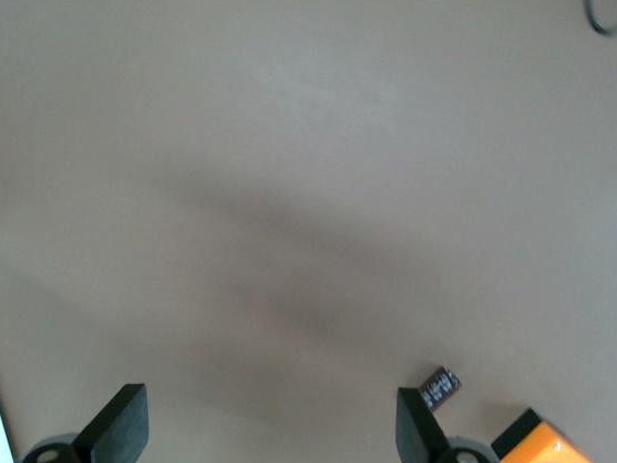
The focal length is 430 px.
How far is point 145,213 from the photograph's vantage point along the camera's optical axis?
50.6 centimetres

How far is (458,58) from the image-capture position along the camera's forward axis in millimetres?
464

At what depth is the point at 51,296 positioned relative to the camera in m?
0.53

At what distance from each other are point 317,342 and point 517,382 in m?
0.26

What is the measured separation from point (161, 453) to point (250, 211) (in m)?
0.36

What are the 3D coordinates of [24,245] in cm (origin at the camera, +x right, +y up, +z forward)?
(-35.1, -1.8, 51.8)

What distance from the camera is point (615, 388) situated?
53.8 cm

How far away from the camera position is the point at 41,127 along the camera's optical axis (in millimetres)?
488

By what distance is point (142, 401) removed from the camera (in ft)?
0.47

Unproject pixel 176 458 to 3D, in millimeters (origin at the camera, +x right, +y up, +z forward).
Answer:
(-183, -314, 575)

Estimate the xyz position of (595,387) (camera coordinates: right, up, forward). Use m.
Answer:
(0.367, -0.200, 0.538)

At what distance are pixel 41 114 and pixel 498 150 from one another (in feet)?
1.72

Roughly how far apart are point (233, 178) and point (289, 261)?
11.8 centimetres

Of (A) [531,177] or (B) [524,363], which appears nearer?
(A) [531,177]

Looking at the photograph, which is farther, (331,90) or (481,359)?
(481,359)

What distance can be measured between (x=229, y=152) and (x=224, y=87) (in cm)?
7.1

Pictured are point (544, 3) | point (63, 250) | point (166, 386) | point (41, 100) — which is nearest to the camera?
point (544, 3)

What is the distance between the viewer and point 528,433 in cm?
52.2

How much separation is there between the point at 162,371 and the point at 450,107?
0.48 meters

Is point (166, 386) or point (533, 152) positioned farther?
point (166, 386)

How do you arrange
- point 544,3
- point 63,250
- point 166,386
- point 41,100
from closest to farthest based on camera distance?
point 544,3 → point 41,100 → point 63,250 → point 166,386

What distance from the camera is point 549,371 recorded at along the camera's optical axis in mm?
535

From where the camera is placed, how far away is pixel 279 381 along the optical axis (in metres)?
0.55
